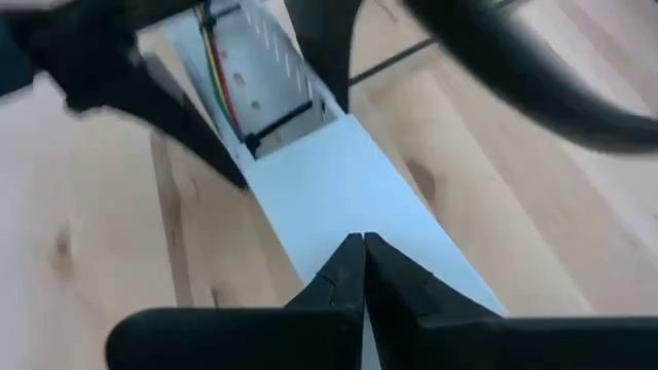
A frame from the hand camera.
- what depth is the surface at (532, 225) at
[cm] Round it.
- 17 centimeters.
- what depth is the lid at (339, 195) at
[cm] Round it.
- 12 centimeters.
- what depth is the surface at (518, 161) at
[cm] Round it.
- 19 centimeters.
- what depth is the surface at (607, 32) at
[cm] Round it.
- 23 centimeters.
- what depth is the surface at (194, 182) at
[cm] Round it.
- 18 centimeters.
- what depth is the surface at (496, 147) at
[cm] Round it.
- 19 centimeters.
